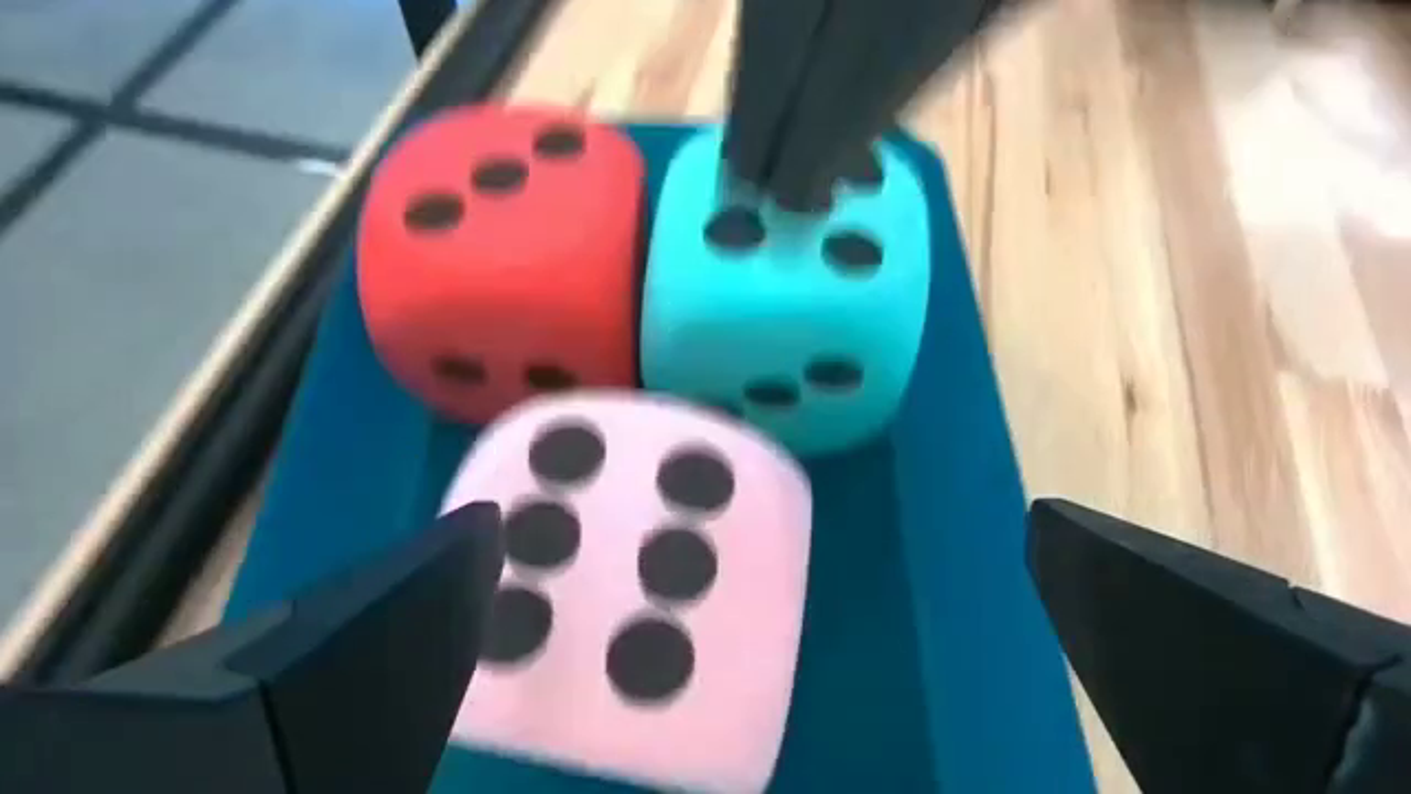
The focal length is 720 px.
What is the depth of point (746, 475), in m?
0.159
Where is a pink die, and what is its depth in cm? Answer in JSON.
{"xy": [633, 673], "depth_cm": 13.6}
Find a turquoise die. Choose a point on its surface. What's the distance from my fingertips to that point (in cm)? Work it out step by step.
Where the fingertips would meet: pixel (776, 528), depth ≈ 11.0 cm
Turquoise die: pixel (781, 318), depth ≈ 19.2 cm
Forward = object depth - fingertip depth = 19.2 - 11.0 = 8.2 cm
Right of the fingertips ≈ 0.9 cm
Down from the fingertips ≈ -4.2 cm
Distance = √(forward² + right² + down²) = √(8.2² + 0.9² + (-4.2)²) = 9.3 cm
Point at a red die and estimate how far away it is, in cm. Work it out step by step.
Pixel: (501, 210)
Opposite edges: (357, 258), (634, 270)
Size in the image = √((634 - 357)² + (270 - 258)²) = 277 px
Real size ≈ 7.6 cm
Distance = focal length × real size / size in the image = 720 × 7.6 / 277 = 19.8 cm
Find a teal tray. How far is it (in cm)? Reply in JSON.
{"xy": [933, 702], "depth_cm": 21.0}
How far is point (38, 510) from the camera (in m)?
1.125
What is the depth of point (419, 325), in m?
0.200
